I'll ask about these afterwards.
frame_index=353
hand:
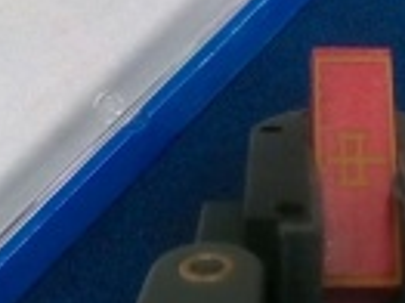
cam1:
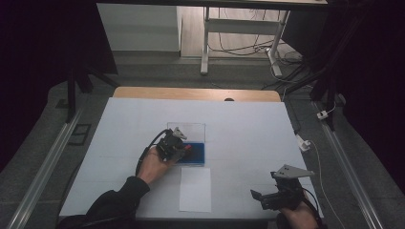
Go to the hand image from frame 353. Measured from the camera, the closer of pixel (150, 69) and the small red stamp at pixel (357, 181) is the small red stamp at pixel (357, 181).
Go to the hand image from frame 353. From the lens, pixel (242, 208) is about 3.8 inches away.
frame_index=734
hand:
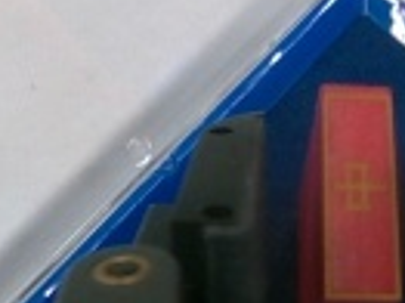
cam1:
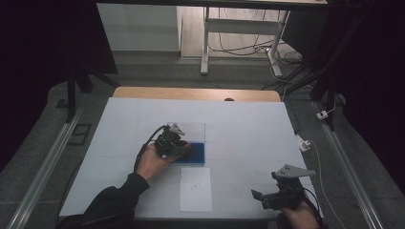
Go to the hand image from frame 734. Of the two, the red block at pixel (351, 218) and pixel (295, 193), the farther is pixel (295, 193).
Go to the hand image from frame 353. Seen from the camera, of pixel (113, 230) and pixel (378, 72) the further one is pixel (113, 230).
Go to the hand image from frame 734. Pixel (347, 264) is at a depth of 3.5 inches.
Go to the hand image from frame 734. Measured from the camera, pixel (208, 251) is 3.1 inches away.
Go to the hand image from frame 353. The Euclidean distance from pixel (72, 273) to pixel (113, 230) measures 0.4 inches.
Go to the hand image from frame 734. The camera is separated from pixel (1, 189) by 6.2 inches.
